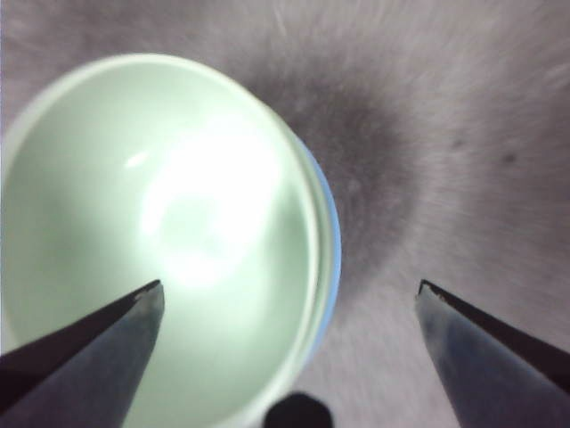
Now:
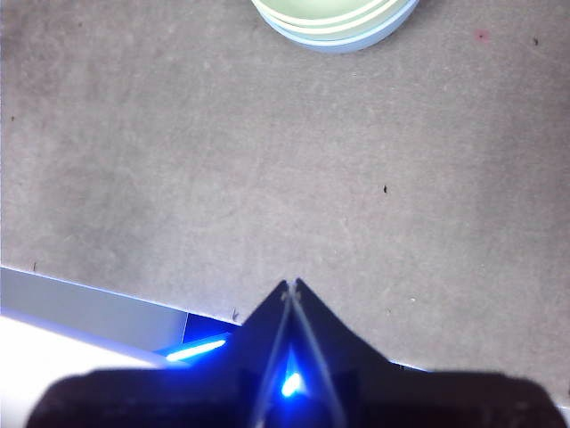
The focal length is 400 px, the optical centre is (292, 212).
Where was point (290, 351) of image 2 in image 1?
on the gripper
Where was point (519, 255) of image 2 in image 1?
out of view
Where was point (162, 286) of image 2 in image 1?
out of view
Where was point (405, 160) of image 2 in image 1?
out of view
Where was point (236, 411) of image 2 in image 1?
on the gripper
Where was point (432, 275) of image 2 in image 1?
out of view
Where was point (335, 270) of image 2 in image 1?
out of view
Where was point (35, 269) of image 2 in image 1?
out of view
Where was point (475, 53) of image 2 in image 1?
out of view
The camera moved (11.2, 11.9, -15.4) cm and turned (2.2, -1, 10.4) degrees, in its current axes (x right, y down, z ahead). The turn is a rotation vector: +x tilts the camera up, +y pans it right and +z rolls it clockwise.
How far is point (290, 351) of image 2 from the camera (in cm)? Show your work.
In image 1: it moves with the camera, so can't triangulate
Depth ≈ 11.8 cm
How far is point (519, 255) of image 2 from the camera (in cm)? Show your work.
In image 1: out of view, so can't triangulate
Depth ≈ 28.9 cm
